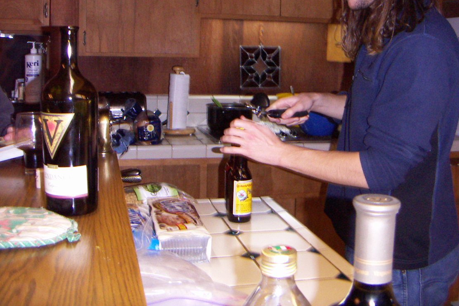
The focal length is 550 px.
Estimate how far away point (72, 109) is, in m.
0.965
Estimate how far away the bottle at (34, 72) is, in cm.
242.0
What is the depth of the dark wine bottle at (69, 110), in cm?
101.5
